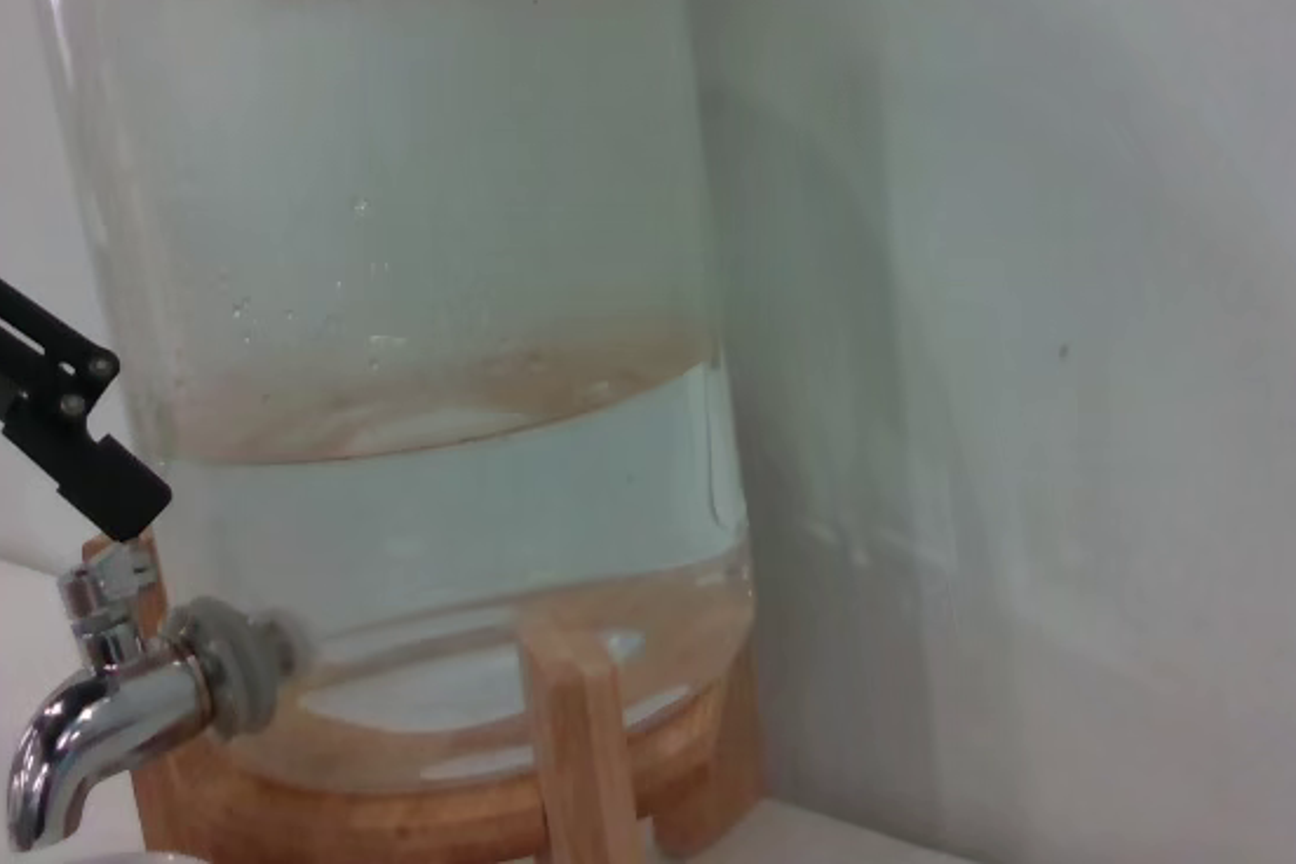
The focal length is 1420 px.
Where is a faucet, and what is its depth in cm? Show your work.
Location: (146, 693)
Edges: (61, 577), (158, 754)
Size in the image = √((158 − 61)² + (754 − 577)²) = 202 px
True size ≈ 4.4 cm
Depth = focal length × true size ÷ size in the image = 1420 × 4.4 ÷ 202 = 30.9 cm
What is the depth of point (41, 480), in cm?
80.9
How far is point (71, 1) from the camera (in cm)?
31.2
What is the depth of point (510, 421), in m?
0.315
